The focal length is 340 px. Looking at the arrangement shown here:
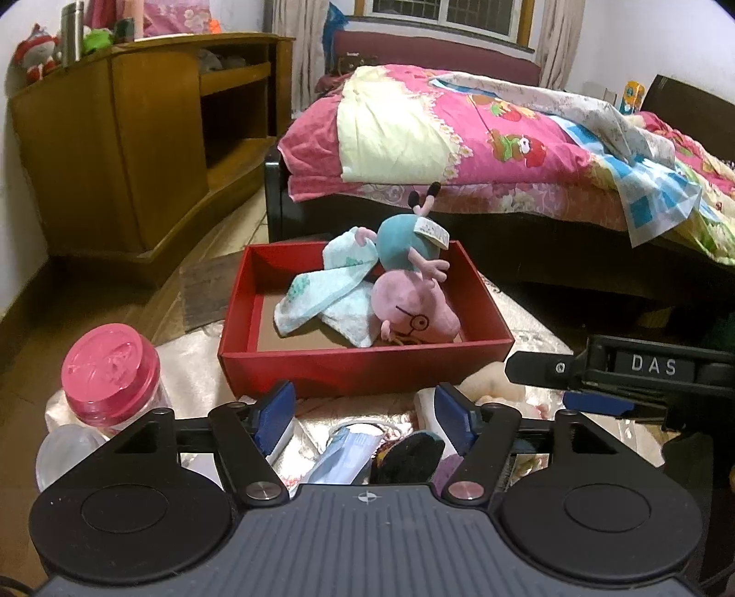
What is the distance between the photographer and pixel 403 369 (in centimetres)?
32.5

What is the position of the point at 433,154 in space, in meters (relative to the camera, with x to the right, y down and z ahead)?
(0.105, -0.244, 0.490)

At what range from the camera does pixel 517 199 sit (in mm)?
552

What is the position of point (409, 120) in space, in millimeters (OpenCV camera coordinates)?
(70, -311, 498)

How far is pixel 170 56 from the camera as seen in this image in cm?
54.9

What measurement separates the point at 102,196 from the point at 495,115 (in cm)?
86.0

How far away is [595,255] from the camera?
0.613 m

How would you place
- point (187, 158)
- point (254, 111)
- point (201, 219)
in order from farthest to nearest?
1. point (254, 111)
2. point (201, 219)
3. point (187, 158)

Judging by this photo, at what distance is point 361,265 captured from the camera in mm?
422

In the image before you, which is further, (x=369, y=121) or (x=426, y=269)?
(x=369, y=121)

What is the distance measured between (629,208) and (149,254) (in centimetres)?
107.5

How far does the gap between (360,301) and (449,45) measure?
2.736 meters

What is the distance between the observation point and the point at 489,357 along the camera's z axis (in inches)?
13.10

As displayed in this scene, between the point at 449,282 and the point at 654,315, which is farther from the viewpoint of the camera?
the point at 654,315

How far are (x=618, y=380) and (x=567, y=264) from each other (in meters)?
0.633

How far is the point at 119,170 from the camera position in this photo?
0.555m

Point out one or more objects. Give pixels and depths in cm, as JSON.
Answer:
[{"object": "cabinet", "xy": [138, 152], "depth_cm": 58.3}, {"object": "red box", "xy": [368, 368], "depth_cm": 31.7}, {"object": "pig toy", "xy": [414, 312], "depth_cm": 36.5}, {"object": "jar lid", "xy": [108, 363], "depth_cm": 18.2}]

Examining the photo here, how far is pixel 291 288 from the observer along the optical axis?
1.378 ft
